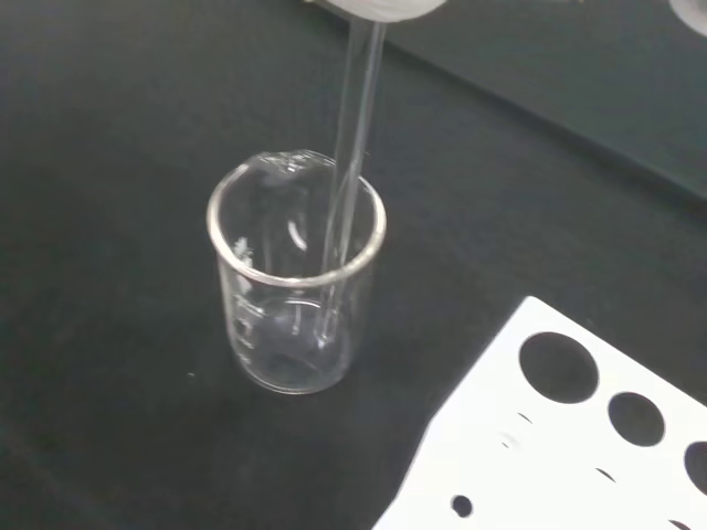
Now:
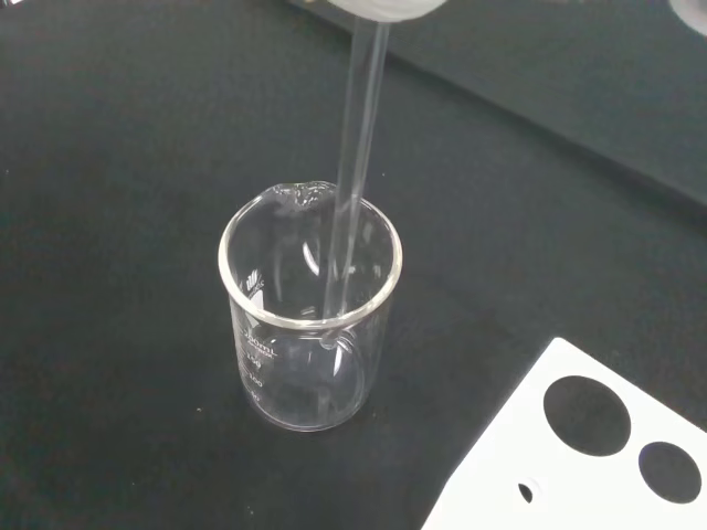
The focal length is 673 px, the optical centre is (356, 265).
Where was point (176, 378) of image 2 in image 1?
[167, 346]
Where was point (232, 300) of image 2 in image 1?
[222, 262]
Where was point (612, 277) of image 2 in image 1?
[580, 240]
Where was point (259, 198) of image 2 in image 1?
[245, 165]
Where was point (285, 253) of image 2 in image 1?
[273, 224]
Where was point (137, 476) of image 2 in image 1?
[135, 438]
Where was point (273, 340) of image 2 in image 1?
[263, 302]
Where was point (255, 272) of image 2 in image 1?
[244, 240]
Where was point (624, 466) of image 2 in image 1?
[594, 413]
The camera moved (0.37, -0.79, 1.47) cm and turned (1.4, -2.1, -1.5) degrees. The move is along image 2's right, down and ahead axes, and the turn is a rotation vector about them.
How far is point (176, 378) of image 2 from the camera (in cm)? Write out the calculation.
Match in image 1: (167, 346)
Lens distortion: small
Corrected for the turn = (167, 346) rotated by (-1.4, 2.1, 1.5) degrees = (191, 357)
Disparity in y = 357 − 378 = -21 px
Pixels from centre = 357 − 265 = 92 px
Depth = (focal length × move down − pixels from centre × move ahead) ÷ disparity = (673 × (-0.79) − 92 × 1.47) ÷ (-21) = (-531.67 − 135.24) ÷ (-21) = -666.91 ÷ (-21) = 31.8 cm
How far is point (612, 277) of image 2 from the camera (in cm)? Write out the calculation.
Match in image 1: (580, 240)
Lens distortion: small
Corrected for the turn = (580, 240) rotated by (-1.4, 2.1, 1.5) degrees = (608, 263)
Disparity in y = 263 − 277 = -14 px
Pixels from centre = 263 − 265 = -2 px
Depth = (focal length × move down − pixels from centre × move ahead) ÷ disparity = (673 × (-0.79) − (-2) × 1.47) ÷ (-14) = (-531.67 − (-2.94)) ÷ (-14) = -528.73 ÷ (-14) = 37.8 cm
